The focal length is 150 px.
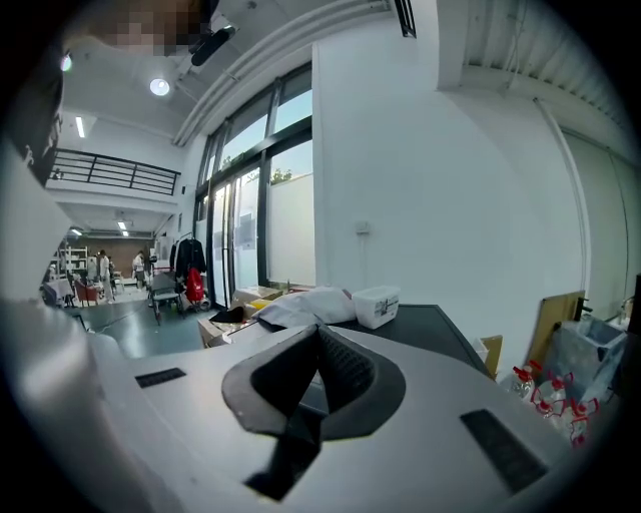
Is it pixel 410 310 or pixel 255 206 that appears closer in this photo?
pixel 410 310

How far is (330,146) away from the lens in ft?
3.650

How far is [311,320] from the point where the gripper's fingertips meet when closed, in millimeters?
301

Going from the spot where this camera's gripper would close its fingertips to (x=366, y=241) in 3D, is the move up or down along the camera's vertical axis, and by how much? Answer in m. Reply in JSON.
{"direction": "up", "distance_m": 0.109}

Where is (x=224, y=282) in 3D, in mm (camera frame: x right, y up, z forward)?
(-1559, -530, 2256)

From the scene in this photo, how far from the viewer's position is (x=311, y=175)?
1.594m

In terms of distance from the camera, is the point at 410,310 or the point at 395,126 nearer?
the point at 410,310

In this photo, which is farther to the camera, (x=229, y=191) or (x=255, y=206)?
(x=229, y=191)

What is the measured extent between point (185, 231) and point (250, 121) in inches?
112.45

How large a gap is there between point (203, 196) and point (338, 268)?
3633mm

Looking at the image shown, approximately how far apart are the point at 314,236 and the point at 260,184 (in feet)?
4.315

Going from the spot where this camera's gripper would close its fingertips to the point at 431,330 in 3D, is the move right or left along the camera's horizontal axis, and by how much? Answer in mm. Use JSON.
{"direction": "right", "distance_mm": 290}

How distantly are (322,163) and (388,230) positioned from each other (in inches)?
29.55

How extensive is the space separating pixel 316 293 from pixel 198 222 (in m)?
3.943

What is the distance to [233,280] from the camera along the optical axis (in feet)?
7.287

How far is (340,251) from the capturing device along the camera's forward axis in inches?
42.58

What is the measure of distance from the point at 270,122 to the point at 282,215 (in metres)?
1.619

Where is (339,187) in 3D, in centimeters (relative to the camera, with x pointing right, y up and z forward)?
(15.2, 46.8, 108.2)

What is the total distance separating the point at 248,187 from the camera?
2.102 meters

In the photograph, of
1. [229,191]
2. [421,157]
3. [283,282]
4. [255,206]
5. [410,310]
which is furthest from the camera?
[229,191]

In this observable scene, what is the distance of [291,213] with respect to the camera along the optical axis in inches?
67.29

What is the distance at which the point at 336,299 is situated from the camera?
1.390 ft

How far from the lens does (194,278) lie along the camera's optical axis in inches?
87.40

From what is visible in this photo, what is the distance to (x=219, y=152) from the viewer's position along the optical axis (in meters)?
2.685

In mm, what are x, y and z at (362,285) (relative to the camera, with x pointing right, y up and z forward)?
(300, -242, 1013)

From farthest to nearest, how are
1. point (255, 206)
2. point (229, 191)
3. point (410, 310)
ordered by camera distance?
point (229, 191), point (255, 206), point (410, 310)

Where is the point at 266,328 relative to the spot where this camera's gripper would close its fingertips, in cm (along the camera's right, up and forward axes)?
(-14.1, -17.0, 28.6)
